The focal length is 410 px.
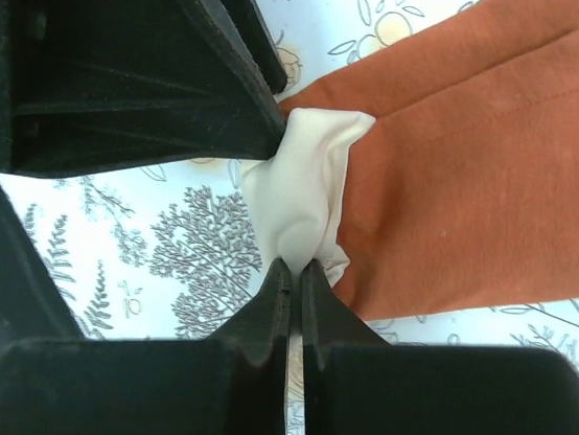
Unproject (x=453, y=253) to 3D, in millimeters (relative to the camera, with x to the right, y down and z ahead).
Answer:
(54, 12, 133)

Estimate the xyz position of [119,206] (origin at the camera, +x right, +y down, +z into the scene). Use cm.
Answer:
(-7.7, -0.5, 18.9)

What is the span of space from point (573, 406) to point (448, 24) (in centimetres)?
12.8

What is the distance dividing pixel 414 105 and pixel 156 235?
0.398 ft

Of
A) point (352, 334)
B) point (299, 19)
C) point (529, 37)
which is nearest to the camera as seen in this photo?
point (352, 334)

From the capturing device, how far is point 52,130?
99 millimetres

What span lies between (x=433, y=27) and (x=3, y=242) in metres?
0.229

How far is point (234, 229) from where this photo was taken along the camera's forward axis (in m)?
0.170

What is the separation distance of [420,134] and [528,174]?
35mm

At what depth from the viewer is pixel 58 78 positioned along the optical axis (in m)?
0.085

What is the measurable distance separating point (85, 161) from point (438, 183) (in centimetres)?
10.3

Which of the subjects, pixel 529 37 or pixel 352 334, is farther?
pixel 529 37

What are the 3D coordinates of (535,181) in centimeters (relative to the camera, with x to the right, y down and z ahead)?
(7.5, -1.1, 12.2)

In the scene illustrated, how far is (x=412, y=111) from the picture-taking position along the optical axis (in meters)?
0.133

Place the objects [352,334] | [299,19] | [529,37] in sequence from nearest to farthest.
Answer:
[352,334] → [529,37] → [299,19]

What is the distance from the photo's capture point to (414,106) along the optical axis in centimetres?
13.3

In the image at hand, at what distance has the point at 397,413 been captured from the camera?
0.099ft

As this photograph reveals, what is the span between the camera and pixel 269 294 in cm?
10.7

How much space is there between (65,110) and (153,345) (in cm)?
7.0

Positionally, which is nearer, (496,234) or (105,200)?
(496,234)

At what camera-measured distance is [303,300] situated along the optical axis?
0.102 metres

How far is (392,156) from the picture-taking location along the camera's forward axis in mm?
137

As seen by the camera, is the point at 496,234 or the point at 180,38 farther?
the point at 496,234
